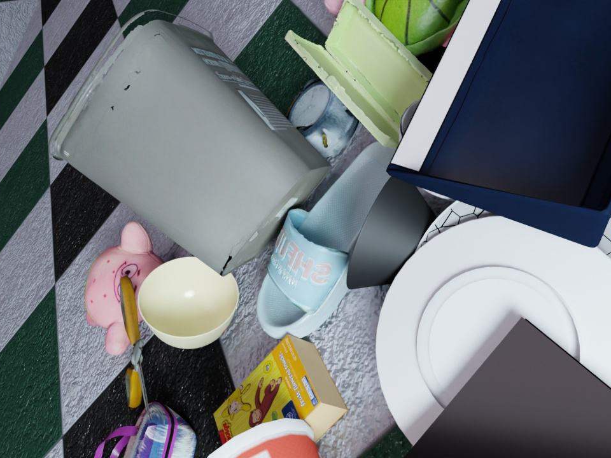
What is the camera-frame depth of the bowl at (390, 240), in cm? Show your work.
Edges: (415, 186), (354, 289)
True size parallel to the image plane ~ 11.1 cm
Apparent size = sqrt((415 - 354)**2 + (289 - 186)**2) = 120 px
Focal length ~ 580 px
Distance = focal length * true size / apparent size = 580 * 11.1 / 120 = 53.6 cm
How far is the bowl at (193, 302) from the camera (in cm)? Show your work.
Edges: (136, 301), (238, 301)
True size parallel to the image plane ~ 12.6 cm
Apparent size = 238 - 136 = 102 px
Distance = focal length * true size / apparent size = 580 * 12.6 / 102 = 71.6 cm
